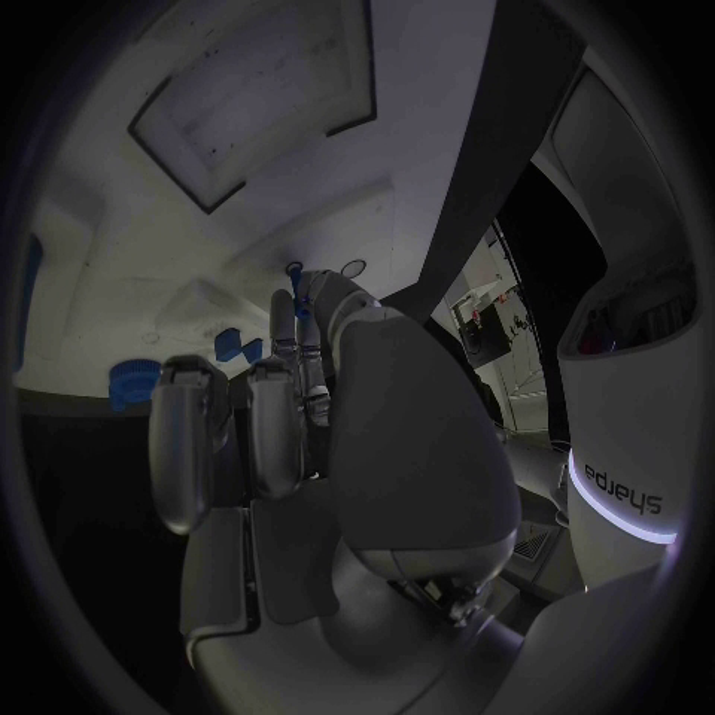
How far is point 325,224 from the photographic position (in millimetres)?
104

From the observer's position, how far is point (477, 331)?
1.538m

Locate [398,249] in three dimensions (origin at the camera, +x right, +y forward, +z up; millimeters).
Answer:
(41, 169, 78)

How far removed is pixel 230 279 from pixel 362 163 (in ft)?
0.320

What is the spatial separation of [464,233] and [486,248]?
1654mm

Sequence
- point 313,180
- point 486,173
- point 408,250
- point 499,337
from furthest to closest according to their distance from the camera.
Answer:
point 499,337, point 408,250, point 486,173, point 313,180

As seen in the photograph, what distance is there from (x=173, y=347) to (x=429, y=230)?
0.244 meters

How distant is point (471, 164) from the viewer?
102 mm

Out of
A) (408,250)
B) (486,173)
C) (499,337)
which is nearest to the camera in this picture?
(486,173)

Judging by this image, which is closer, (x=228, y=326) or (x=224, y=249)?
(x=224, y=249)

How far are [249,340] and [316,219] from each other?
129 millimetres

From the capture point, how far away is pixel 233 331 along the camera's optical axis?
0.154 m

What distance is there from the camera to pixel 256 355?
190 millimetres

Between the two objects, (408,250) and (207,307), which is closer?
(207,307)

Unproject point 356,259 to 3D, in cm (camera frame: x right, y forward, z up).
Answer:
(0.3, 14.9, 6.1)

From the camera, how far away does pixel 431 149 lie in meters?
0.085

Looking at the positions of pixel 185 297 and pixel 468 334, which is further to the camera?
pixel 468 334

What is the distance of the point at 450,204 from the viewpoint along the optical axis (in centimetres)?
13.7

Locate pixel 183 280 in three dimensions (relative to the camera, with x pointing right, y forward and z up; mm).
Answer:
(-102, 92, 37)

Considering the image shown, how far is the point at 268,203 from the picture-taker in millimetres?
83

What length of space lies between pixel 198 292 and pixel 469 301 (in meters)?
1.828

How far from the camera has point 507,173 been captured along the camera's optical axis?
0.378 feet

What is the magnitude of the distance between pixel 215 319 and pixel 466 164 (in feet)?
0.677
